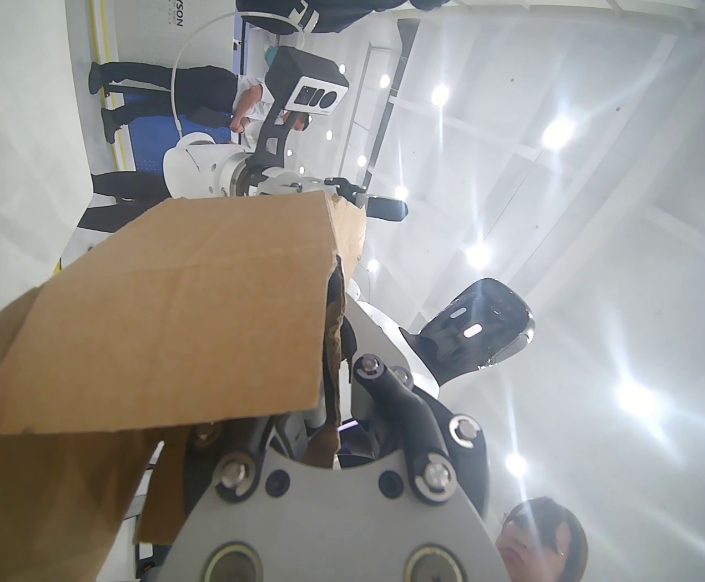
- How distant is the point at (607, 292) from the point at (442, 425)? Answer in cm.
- 412.6 centimetres
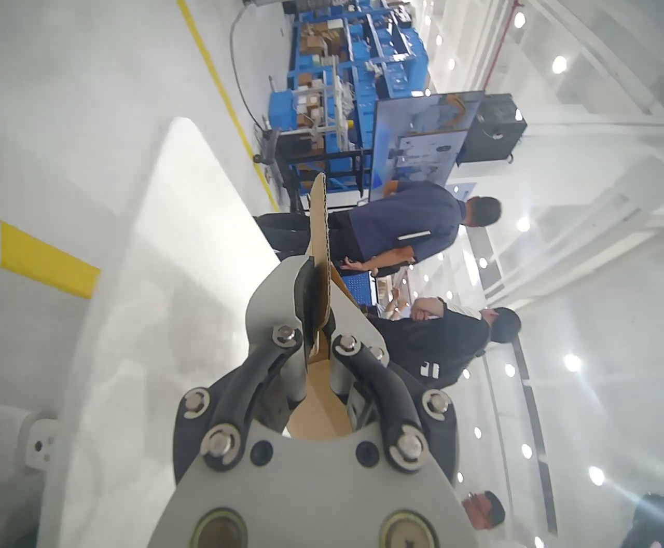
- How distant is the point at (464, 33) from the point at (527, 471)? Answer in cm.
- 803.1 centimetres
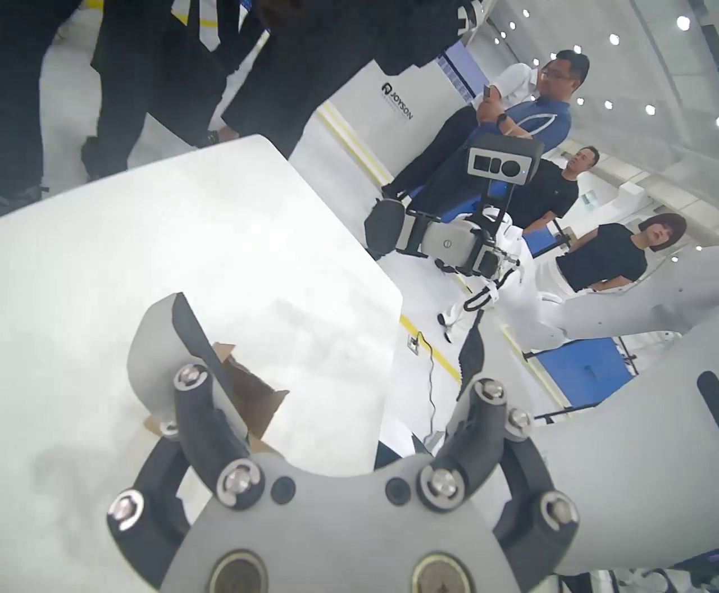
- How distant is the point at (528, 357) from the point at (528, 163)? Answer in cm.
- 444.0 centimetres
